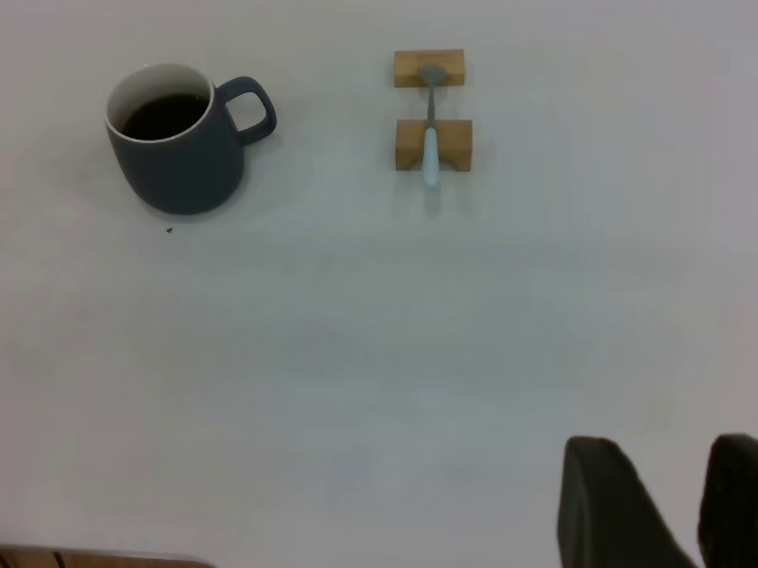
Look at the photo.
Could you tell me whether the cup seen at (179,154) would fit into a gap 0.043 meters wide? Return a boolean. false
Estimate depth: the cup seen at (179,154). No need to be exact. Roughly 0.53 meters from the viewpoint.
